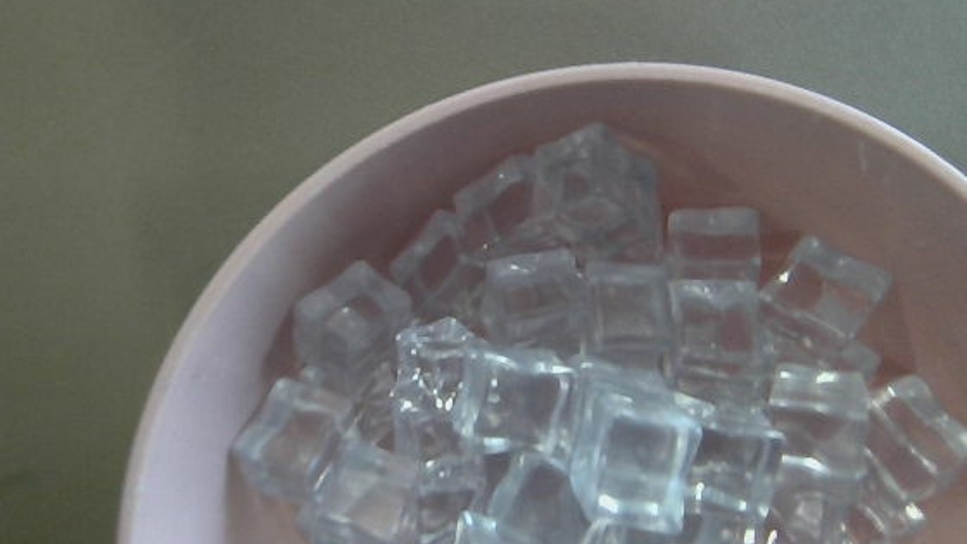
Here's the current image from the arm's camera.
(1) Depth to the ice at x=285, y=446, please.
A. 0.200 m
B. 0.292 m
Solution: A. 0.200 m
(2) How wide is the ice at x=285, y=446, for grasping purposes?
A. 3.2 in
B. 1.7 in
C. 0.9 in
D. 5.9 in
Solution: C. 0.9 in
